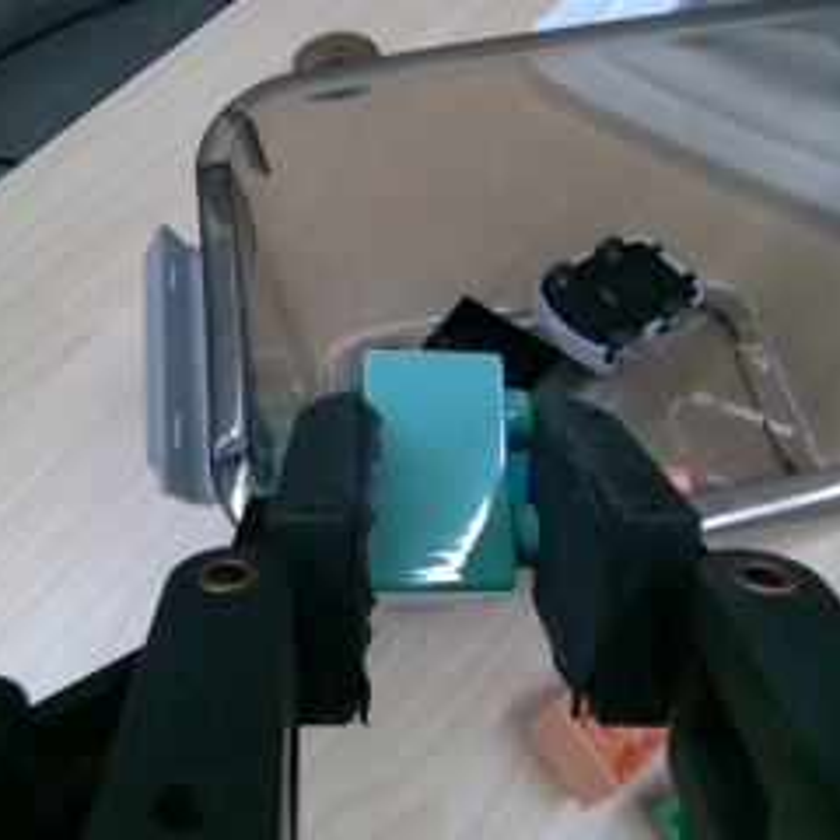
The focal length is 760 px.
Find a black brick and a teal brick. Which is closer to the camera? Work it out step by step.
Black brick: pixel (484, 334), depth ~ 31.1 cm
Teal brick: pixel (439, 467), depth ~ 10.8 cm
Depths: 10.8 < 31.1
Answer: teal brick
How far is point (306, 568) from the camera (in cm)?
7.7
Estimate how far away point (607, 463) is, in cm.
8.7
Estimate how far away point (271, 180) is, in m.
0.254
